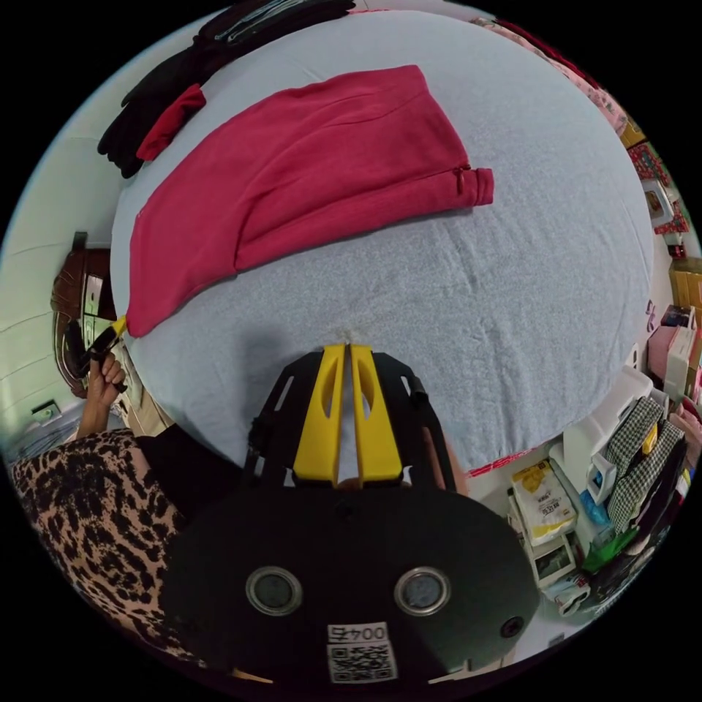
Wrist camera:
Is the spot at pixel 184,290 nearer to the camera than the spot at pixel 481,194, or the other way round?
The spot at pixel 481,194
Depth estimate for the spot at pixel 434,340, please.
19.3 cm
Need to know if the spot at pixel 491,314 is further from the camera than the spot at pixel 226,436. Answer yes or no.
No
